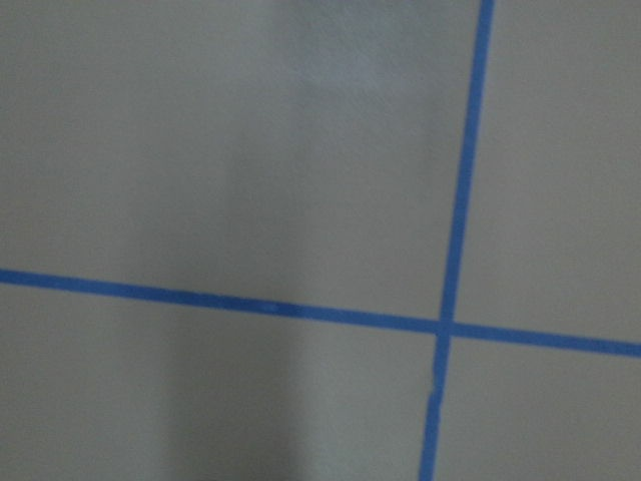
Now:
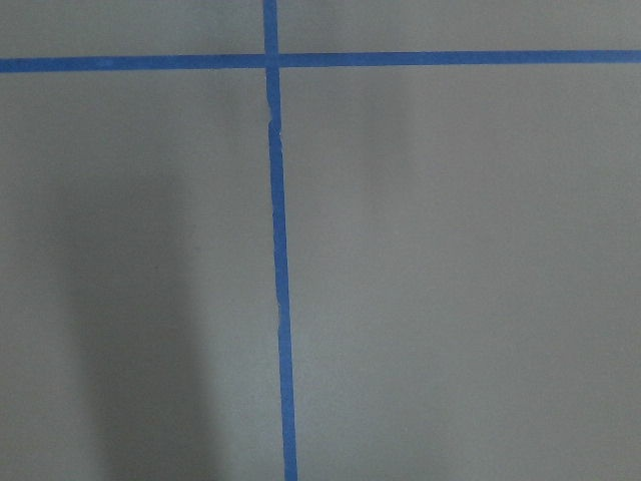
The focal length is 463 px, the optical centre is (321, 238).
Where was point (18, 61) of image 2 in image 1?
[184, 293]
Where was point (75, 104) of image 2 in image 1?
[232, 345]
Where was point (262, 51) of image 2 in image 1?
[437, 317]
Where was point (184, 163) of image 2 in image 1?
[333, 424]
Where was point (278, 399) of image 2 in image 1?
out of view
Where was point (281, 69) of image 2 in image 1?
[453, 338]
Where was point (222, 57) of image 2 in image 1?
[392, 317]
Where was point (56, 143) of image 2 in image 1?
[204, 383]
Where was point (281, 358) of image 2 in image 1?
out of view
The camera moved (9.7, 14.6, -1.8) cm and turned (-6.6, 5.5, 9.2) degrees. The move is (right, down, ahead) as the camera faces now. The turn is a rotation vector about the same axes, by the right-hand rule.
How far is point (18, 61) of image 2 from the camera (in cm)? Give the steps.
In image 1: (184, 293)
Lens distortion: small
With the camera's turn undone = (184, 293) rotated by (6.6, -5.5, -9.2) degrees = (143, 266)
Shift in y = 266 - 61 = 205 px
Pixels from centre = 266 - 238 = 28 px
Depth = (focal length × move down - pixels from centre × move ahead) / shift = (463 × 14.6 - 28 × (-1.8)) / 205 = (6759.8 - (-50.4)) / 205 = 6810.2 / 205 = 33.2 cm
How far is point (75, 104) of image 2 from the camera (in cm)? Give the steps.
In image 1: (232, 345)
Lens distortion: small
With the camera's turn undone = (232, 345) rotated by (6.6, -5.5, -9.2) degrees = (202, 308)
Shift in y = 308 - 104 = 204 px
Pixels from centre = 308 - 238 = 70 px
Depth = (focal length × move down - pixels from centre × move ahead) / shift = (463 × 14.6 - 70 × (-1.8)) / 204 = (6759.8 - (-126)) / 204 = 6885.8 / 204 = 33.8 cm
